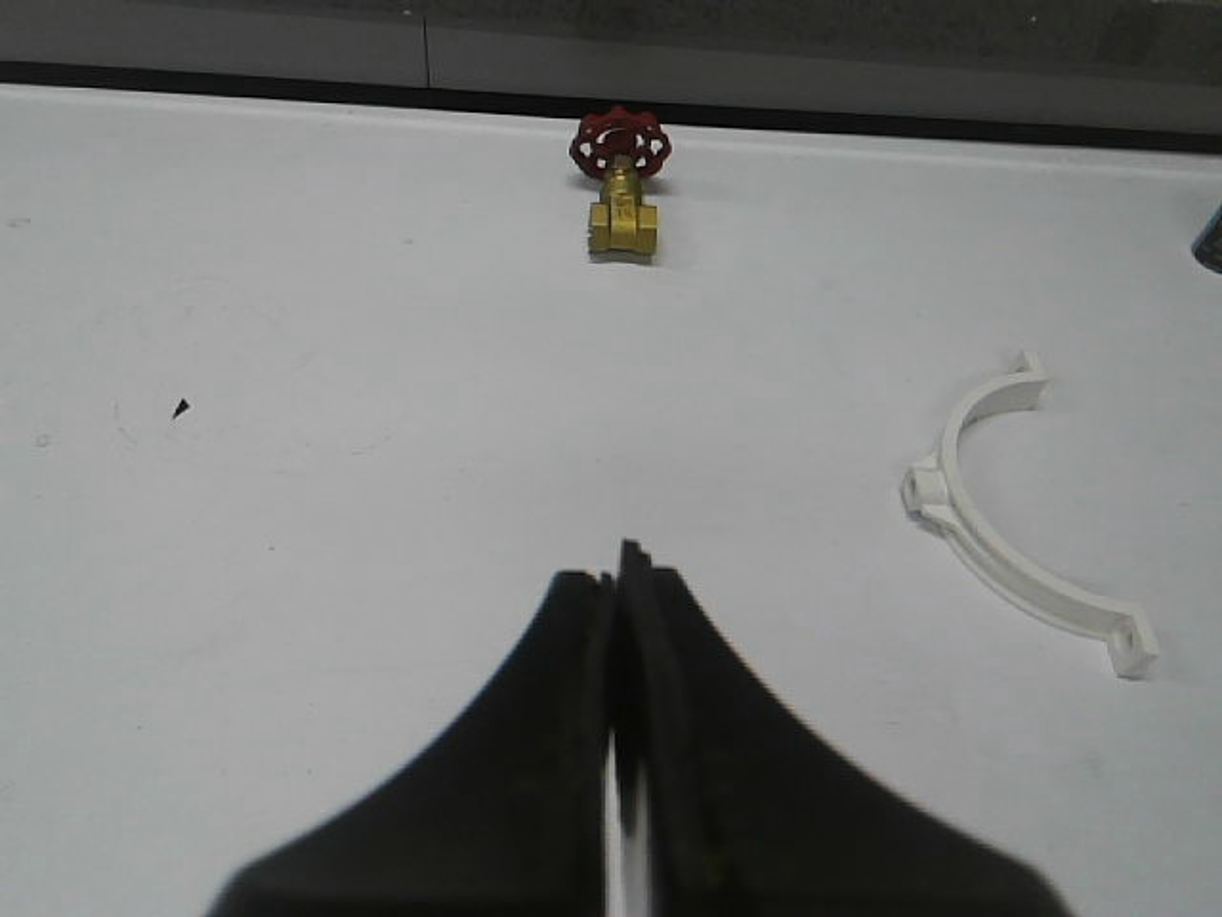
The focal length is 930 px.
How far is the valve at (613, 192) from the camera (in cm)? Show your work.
Real span ≈ 7.4 cm
Endpoints: (604, 251), (626, 111)
Span in the image = √((626 - 604)² + (251 - 111)²) = 142 px
Distance from the camera = focal length × real span / span in the image = 930 × 7.4 / 142 = 48.5 cm
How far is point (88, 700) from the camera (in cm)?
31.3
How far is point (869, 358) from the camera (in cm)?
44.6
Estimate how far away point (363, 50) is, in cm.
52.6
